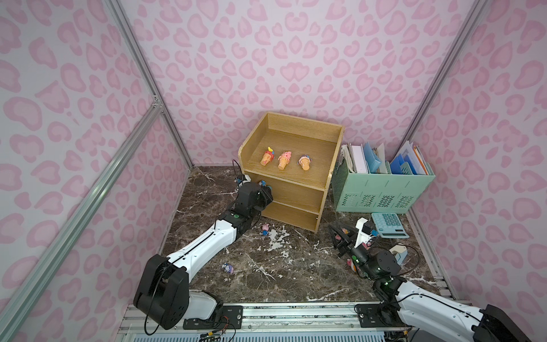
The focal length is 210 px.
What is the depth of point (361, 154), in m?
0.901
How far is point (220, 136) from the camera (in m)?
1.131
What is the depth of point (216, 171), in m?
1.211
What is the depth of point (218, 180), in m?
1.176
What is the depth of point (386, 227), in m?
0.953
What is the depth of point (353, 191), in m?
0.906
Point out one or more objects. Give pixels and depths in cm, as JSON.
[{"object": "blue pink pig figure", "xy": [265, 227], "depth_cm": 95.3}, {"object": "papers and folders", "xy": [362, 158], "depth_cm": 88.1}, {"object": "mint green file organizer", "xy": [353, 192], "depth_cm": 90.9}, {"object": "mint green calculator", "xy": [389, 225], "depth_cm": 96.2}]
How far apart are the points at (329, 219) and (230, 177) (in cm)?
57.7
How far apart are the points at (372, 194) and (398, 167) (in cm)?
16.1
